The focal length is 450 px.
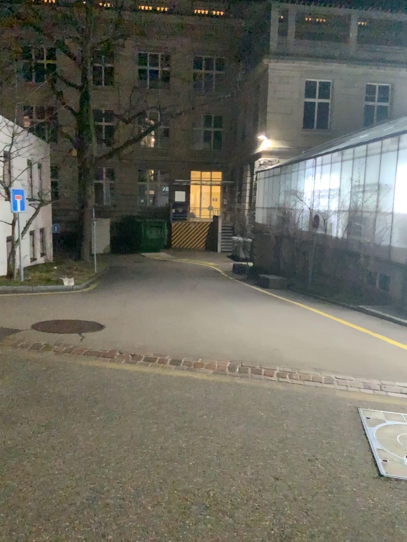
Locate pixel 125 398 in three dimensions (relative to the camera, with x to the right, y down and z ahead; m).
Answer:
(-0.69, 1.18, 3.99)

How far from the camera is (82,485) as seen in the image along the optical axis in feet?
8.90

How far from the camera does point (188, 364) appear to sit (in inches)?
193

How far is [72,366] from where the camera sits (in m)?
4.66

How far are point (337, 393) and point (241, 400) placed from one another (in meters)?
0.96

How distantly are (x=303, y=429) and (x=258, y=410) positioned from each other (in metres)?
0.45

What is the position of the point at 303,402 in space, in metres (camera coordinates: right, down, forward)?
(0.92, 1.26, 4.12)

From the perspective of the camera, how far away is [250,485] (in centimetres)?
282

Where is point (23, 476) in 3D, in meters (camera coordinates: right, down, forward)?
(-1.10, 1.29, 2.76)

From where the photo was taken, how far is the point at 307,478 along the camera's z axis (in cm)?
292

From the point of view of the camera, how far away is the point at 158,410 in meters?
3.79

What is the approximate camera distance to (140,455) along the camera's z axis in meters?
3.08

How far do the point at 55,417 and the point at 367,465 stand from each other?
234cm

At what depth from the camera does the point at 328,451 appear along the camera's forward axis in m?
3.28

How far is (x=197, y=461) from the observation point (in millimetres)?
3045
